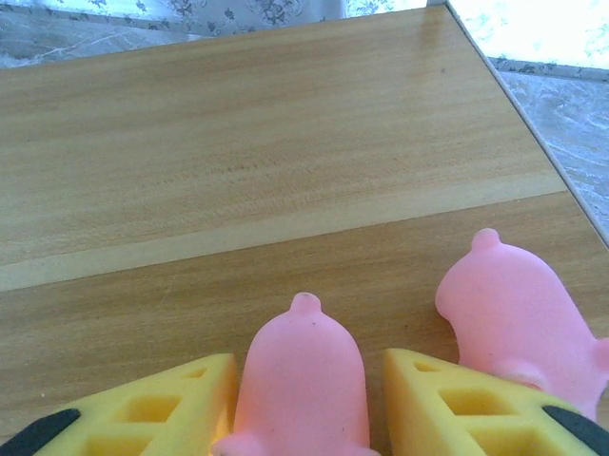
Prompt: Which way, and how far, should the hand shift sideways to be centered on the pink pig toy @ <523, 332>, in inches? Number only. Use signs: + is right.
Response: 1.8

